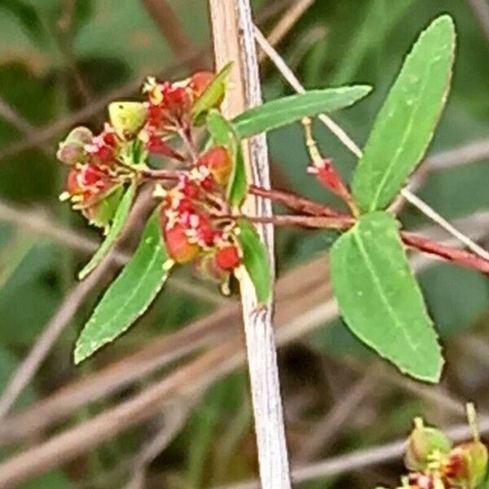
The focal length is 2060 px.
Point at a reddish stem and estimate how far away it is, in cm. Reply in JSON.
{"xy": [306, 221], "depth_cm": 10.8}
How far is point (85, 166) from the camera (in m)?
0.111
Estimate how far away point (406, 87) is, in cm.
11.0
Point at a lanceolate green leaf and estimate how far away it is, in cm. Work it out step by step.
Location: (407, 118)
Endpoints: (366, 211), (451, 19)
Apparent size = sqrt((451 - 366)^2 + (211 - 19)^2) = 210 px
Real size ≈ 1.1 cm
Depth = focal length * real size / apparent size = 2060 * 1.1 / 210 = 10.8 cm
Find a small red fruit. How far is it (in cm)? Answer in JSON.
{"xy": [218, 164], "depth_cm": 10.8}
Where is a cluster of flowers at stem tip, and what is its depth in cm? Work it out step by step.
Location: (173, 181)
Endpoints: (109, 106), (238, 266)
Apparent size = sqrt((238 - 109)^2 + (266 - 106)^2) = 206 px
Real size ≈ 1.1 cm
Depth = focal length * real size / apparent size = 2060 * 1.1 / 206 = 11.0 cm
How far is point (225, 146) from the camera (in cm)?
10.8
